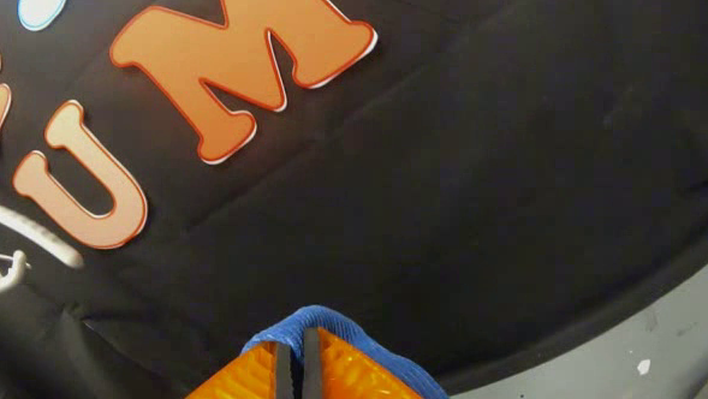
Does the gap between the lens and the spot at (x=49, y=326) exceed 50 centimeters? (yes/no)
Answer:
Yes
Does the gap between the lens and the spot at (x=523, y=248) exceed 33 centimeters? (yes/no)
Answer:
Yes
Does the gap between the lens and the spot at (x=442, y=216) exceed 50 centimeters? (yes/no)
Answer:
Yes
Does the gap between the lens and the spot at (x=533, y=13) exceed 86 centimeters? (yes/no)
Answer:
No
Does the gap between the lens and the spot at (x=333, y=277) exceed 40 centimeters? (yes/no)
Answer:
Yes
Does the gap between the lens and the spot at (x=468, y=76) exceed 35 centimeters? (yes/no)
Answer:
Yes
